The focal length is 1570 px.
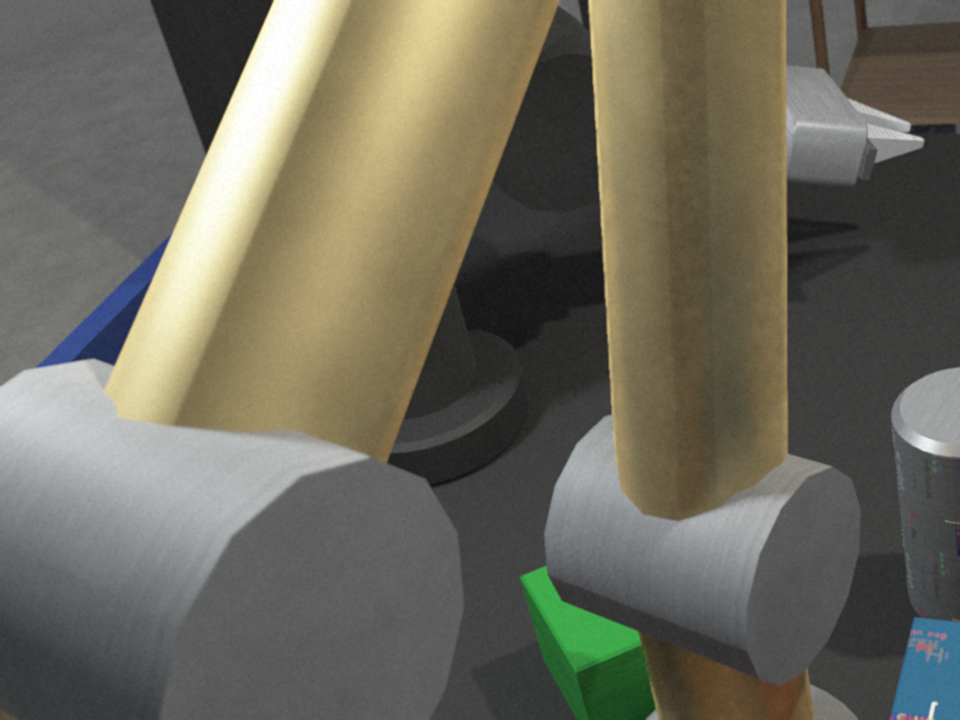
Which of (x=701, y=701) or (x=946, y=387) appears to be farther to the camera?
(x=946, y=387)

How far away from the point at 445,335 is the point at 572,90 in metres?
0.164

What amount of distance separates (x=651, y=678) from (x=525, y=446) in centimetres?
33.3

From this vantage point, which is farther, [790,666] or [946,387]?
[946,387]

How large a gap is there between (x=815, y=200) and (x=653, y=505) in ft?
1.981

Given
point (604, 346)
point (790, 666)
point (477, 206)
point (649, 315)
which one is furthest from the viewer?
point (604, 346)

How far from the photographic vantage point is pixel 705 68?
1.659 feet

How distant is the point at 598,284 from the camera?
1.108m

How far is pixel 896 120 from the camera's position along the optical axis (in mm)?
1005

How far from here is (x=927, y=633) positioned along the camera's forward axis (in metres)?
0.493

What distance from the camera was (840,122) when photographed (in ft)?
3.063

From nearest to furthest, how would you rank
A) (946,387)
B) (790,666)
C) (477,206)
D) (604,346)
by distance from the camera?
(477,206) → (790,666) → (946,387) → (604,346)

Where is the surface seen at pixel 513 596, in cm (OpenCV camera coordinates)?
(1.9, 13.1, 86.6)

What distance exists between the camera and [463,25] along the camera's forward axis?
0.360m

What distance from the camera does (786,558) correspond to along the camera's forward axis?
1.885ft

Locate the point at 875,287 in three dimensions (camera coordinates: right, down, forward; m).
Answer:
(0.260, -0.048, 1.029)

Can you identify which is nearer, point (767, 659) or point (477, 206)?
point (477, 206)

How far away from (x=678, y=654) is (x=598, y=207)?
626 millimetres

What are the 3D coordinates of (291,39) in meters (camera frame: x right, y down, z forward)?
(-0.043, -0.074, 0.359)

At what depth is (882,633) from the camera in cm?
78.4

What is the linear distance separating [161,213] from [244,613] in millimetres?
2705

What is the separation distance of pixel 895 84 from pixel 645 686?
66.35 inches

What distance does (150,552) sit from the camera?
298 mm
